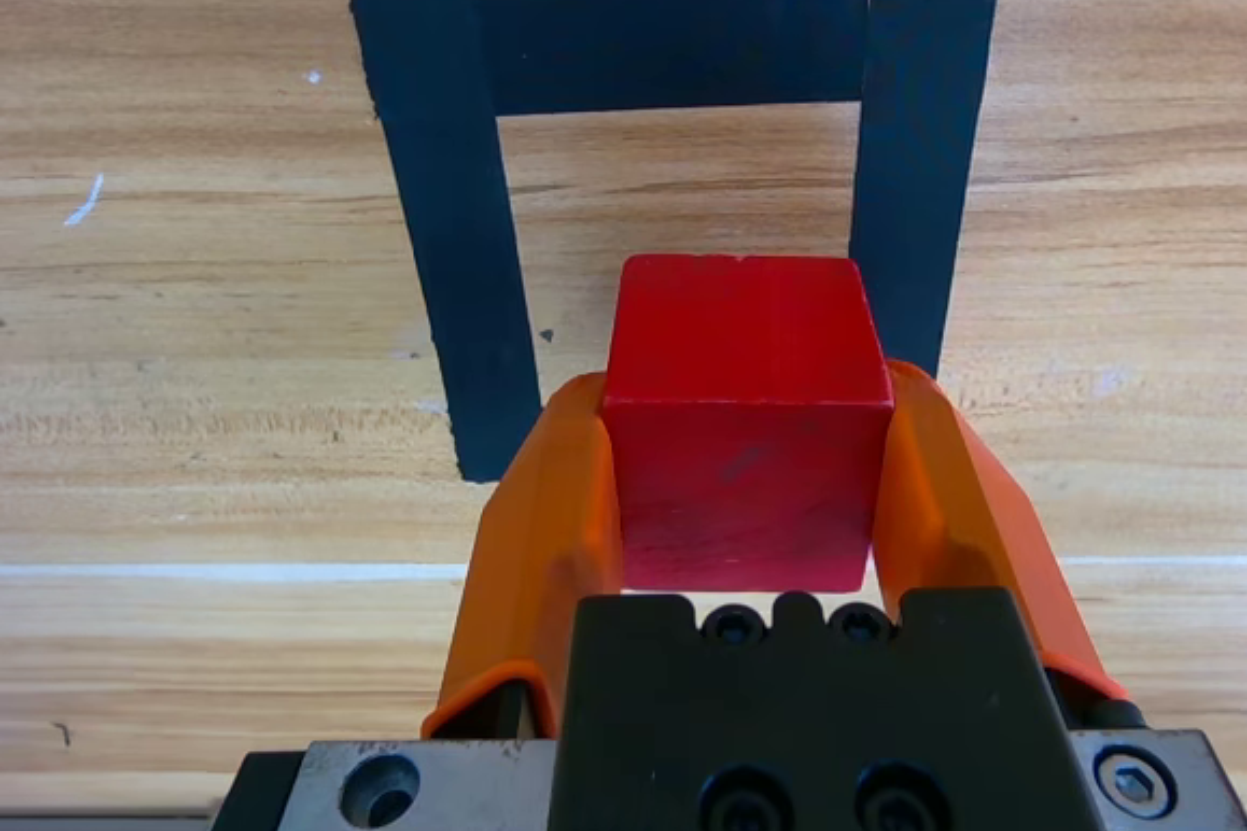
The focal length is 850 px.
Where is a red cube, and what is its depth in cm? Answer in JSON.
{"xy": [748, 403], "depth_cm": 11.4}
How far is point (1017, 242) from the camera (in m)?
0.156
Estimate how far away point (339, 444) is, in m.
0.186
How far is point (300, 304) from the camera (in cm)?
16.6
